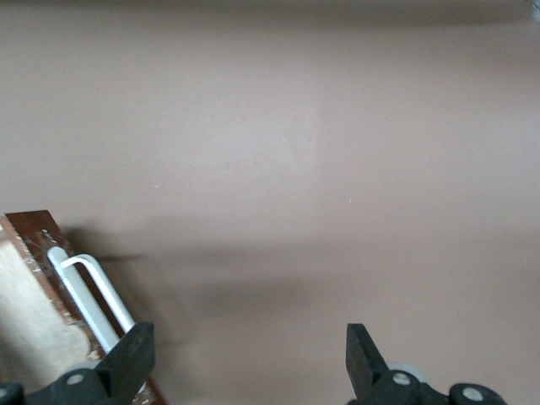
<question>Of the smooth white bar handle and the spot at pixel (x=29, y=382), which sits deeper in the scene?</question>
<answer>Probably the spot at pixel (x=29, y=382).</answer>
